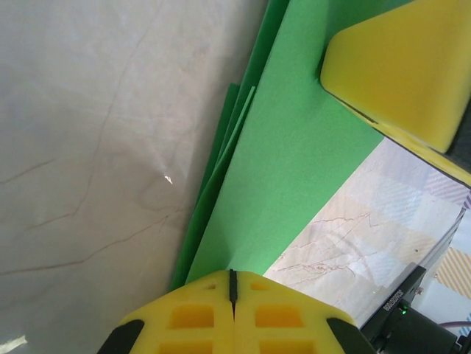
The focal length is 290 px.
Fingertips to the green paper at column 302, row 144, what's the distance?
Close to 51 mm.
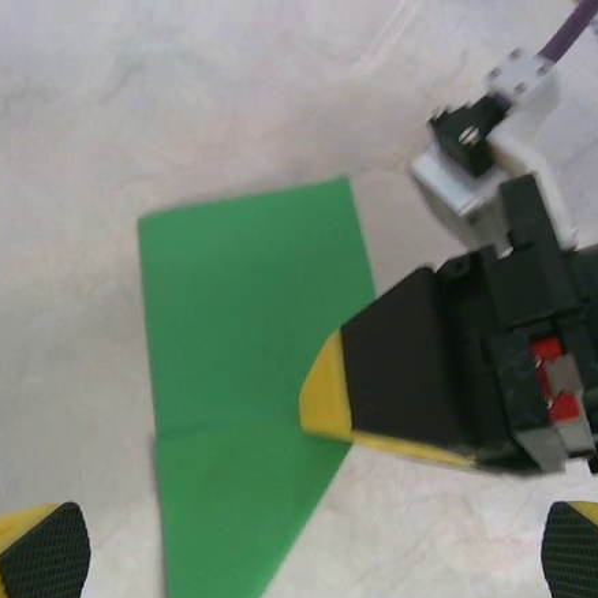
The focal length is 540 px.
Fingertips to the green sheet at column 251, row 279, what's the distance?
Close to 180 mm.
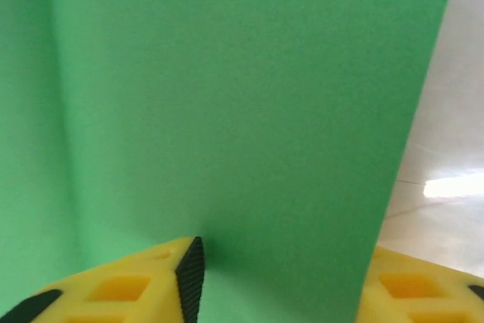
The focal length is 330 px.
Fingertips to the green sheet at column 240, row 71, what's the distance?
Close to 52 mm.
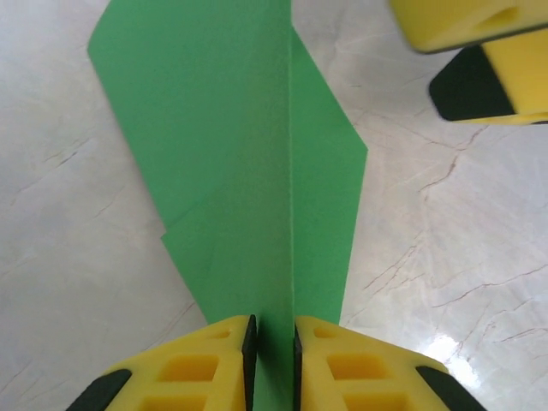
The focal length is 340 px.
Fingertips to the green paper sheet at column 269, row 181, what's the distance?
Close to 58 mm.
